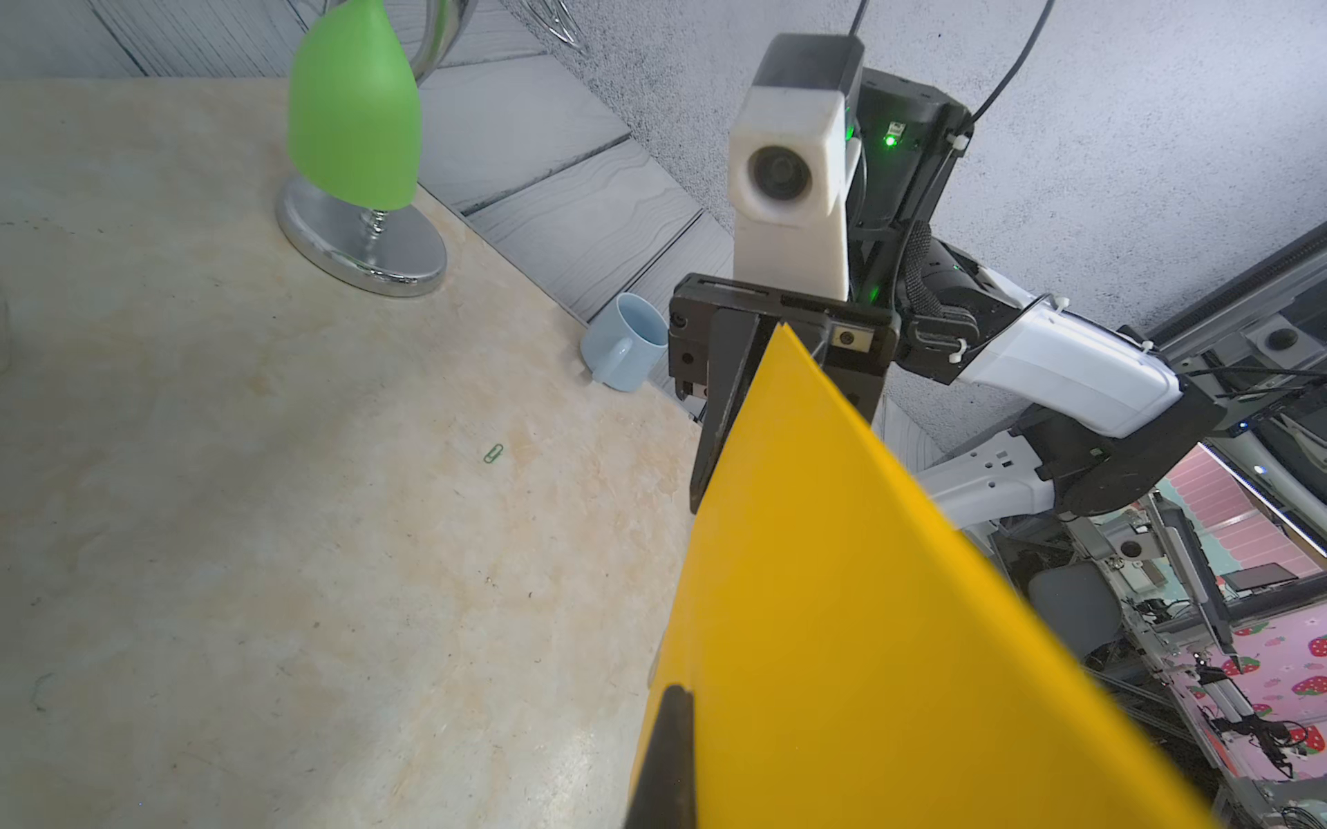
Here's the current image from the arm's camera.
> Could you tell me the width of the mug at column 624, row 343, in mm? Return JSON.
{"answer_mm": 93}
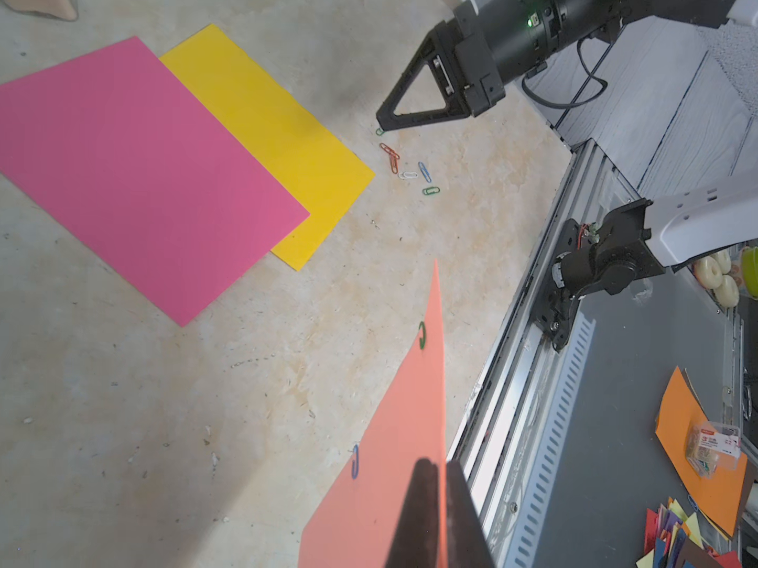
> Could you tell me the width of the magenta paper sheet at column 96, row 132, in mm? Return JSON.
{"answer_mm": 145}
